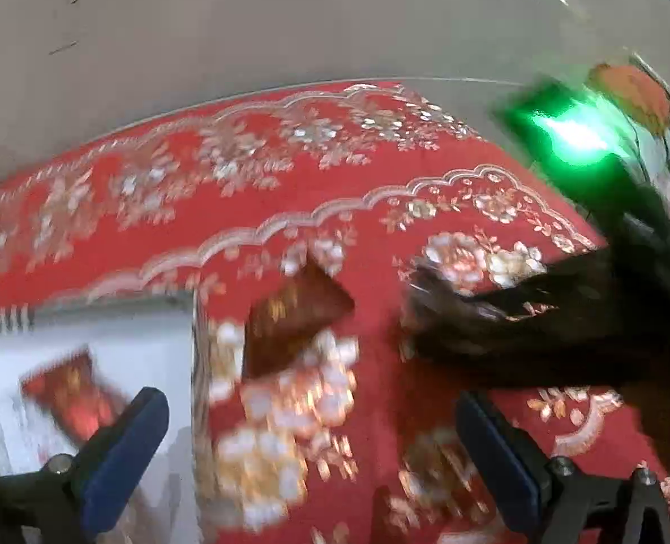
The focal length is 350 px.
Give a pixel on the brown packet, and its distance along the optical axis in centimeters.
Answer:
(295,319), 17.9 centimeters

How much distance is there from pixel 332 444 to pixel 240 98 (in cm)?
49.0

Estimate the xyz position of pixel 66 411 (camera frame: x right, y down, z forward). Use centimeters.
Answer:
(-13.7, 7.0, 12.8)

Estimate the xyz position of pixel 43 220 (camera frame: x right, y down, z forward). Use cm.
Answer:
(-30.7, -6.0, 27.0)

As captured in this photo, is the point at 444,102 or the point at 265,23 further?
the point at 444,102

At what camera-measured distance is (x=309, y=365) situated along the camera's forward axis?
199 millimetres

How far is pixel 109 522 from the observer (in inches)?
2.20

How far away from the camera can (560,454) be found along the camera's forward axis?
0.164 metres

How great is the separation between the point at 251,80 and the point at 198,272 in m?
0.385

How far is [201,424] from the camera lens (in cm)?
14.2

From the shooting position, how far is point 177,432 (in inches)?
6.25

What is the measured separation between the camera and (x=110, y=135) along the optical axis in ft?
1.294

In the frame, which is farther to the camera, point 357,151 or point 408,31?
point 408,31

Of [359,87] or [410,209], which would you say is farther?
[359,87]

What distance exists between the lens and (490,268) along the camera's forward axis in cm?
26.3

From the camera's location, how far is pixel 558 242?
11.57 inches

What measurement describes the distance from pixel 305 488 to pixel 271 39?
1.818 ft

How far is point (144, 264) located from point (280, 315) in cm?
13.6

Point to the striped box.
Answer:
[197,330]
